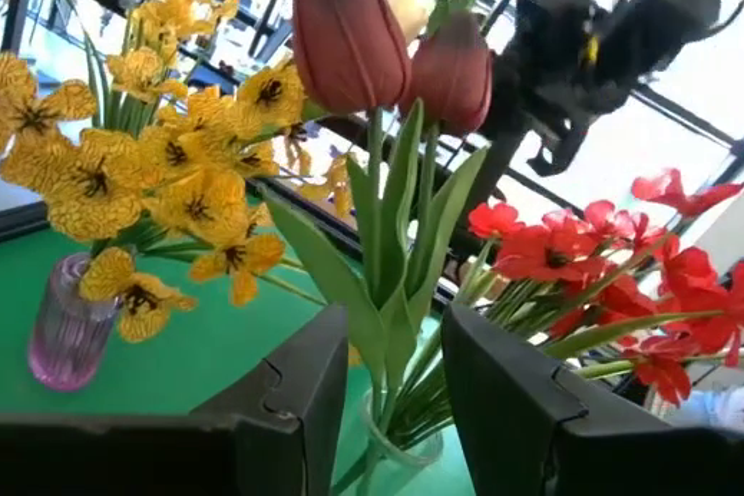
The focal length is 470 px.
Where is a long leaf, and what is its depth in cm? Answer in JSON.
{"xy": [341, 288], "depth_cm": 16.7}
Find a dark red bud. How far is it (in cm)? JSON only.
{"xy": [347, 43], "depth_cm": 14.8}
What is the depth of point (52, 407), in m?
0.303
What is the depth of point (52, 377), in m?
0.311
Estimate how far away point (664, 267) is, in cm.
20.7
